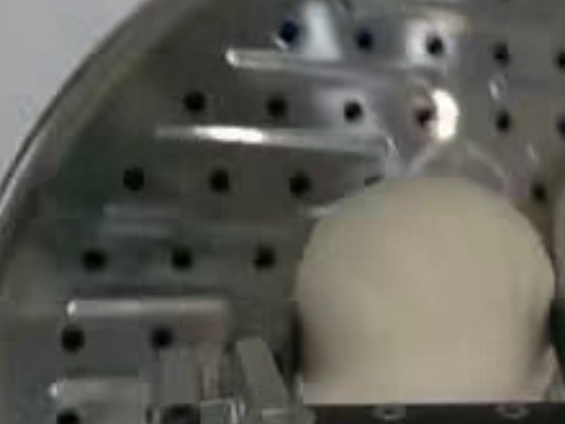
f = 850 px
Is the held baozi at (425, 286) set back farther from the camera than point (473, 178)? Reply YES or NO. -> NO
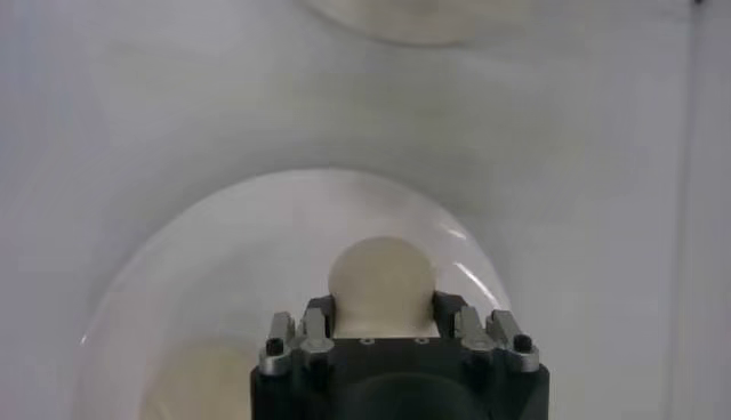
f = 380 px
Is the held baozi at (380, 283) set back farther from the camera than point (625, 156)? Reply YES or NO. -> NO
